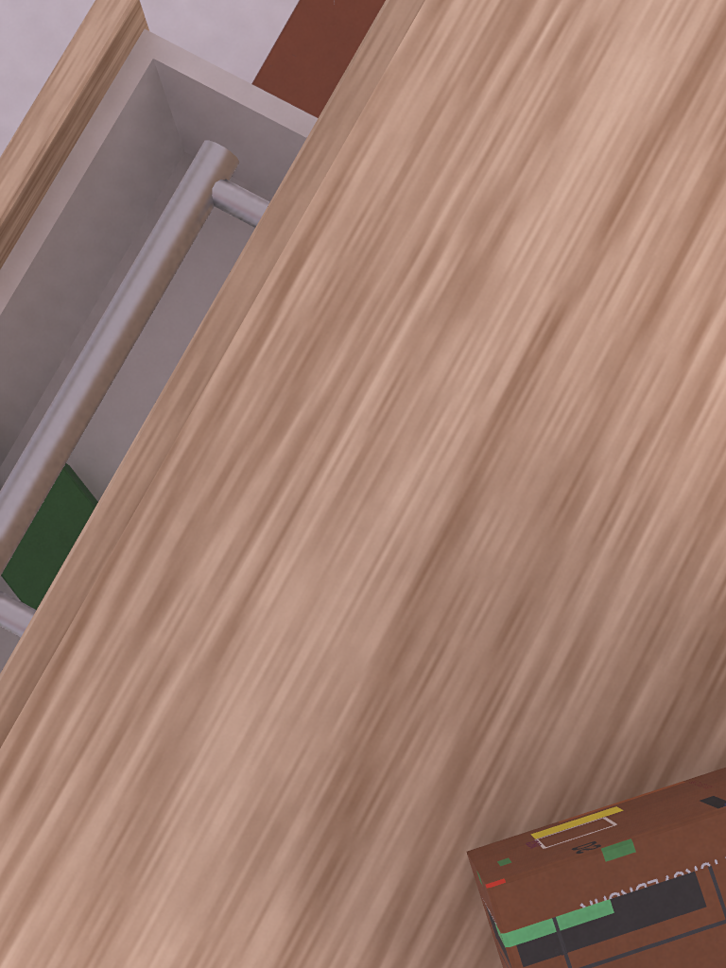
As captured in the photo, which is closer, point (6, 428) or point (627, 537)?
point (627, 537)

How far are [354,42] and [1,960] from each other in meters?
0.816

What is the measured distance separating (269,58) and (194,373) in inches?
28.44

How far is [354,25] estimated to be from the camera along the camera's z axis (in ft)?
3.123

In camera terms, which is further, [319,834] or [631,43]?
[631,43]

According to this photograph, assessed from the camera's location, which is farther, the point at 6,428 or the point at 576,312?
the point at 6,428

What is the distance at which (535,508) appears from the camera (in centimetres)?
26.4

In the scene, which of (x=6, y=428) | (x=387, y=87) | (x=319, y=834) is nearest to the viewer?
(x=319, y=834)

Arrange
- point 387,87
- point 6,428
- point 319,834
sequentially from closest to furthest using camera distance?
point 319,834, point 387,87, point 6,428

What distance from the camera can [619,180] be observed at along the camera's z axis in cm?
27.4

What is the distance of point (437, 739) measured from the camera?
25.8 centimetres

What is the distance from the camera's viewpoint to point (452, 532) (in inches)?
10.37

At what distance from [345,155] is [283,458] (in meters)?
0.066

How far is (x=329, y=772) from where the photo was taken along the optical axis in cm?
25.7

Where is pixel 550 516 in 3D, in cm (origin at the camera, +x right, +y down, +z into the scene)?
(3.8, 0.7, 26.4)

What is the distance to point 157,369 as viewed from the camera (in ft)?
1.697

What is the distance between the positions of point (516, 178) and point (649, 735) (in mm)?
119

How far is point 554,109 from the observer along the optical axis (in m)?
0.276

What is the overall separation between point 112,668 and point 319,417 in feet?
0.216

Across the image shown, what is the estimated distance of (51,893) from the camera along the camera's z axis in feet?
0.831

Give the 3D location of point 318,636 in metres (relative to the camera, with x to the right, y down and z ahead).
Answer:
(-0.009, 0.031, 0.260)

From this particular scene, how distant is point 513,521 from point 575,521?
0.041 ft

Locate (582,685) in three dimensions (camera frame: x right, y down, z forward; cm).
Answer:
(4.4, 4.0, 25.9)
